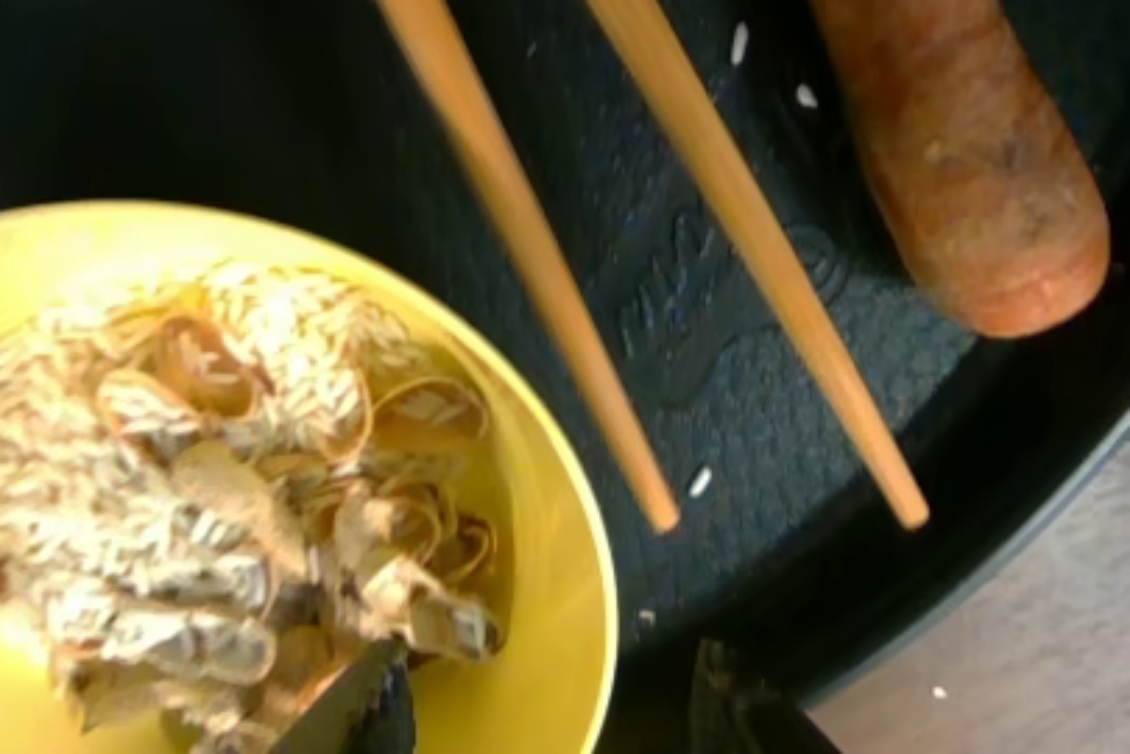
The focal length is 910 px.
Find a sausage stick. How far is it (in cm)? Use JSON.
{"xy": [983, 185], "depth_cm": 13.5}
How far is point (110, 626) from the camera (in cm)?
15.3
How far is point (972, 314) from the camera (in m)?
0.142
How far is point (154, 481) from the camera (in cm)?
15.1
